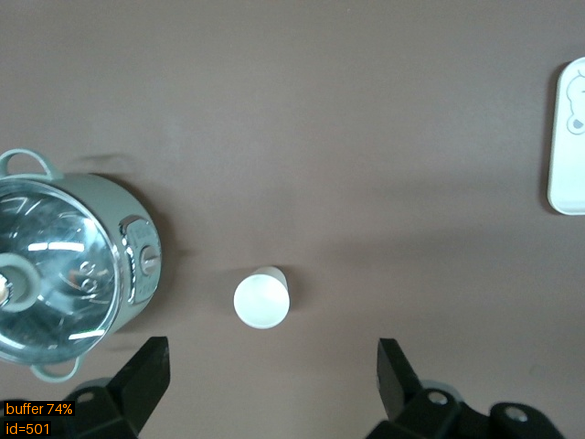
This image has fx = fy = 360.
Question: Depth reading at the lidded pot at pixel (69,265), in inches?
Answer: 20.7

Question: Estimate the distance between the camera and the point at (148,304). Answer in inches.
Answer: 23.0

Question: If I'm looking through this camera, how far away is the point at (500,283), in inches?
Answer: 21.8

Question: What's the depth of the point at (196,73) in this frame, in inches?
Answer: 20.7

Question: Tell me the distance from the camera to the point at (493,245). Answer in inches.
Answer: 21.5

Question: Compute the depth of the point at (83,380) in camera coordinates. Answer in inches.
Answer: 24.1

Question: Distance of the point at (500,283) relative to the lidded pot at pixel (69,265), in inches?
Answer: 26.1

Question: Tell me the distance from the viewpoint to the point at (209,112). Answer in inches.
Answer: 21.0

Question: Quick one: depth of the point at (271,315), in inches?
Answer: 19.2

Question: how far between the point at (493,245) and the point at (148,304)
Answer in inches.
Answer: 22.0

